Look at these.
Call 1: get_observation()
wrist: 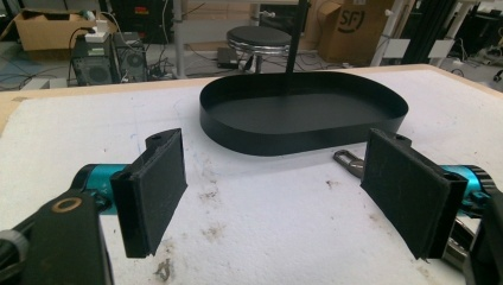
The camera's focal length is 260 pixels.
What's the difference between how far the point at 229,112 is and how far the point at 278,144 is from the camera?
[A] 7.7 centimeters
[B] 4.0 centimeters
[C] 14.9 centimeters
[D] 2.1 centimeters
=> A
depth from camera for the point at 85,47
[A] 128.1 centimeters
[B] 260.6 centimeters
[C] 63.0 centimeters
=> A
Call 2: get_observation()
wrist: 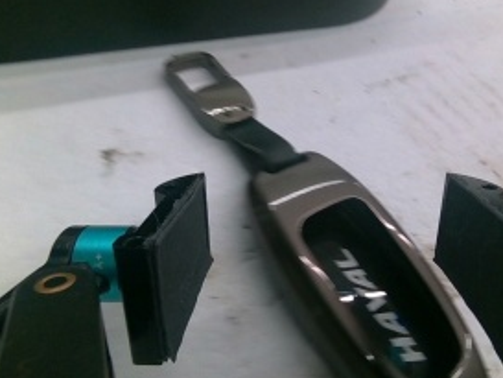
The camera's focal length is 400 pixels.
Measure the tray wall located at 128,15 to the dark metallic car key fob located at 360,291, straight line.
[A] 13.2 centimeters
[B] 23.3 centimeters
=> A
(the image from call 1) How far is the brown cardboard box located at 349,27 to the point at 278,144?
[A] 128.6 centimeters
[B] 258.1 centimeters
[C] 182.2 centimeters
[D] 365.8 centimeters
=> B
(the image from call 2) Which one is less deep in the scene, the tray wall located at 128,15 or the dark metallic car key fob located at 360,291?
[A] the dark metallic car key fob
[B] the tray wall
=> A
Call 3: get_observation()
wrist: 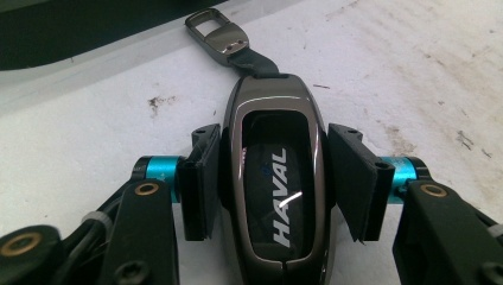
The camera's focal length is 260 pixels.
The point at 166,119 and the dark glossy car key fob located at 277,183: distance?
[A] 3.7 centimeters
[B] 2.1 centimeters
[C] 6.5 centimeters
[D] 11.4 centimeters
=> C
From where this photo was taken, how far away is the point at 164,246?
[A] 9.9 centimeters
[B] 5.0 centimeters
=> B
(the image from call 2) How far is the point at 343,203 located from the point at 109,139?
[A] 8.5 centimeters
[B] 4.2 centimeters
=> A
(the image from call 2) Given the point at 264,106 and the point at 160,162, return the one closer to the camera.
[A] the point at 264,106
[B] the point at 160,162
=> B
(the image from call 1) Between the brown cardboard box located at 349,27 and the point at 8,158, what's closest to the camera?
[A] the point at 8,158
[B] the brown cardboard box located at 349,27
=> A
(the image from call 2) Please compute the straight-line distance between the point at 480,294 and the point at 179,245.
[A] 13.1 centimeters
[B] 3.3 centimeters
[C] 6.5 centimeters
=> C
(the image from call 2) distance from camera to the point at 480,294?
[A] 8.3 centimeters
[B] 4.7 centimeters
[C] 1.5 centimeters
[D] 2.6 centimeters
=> A
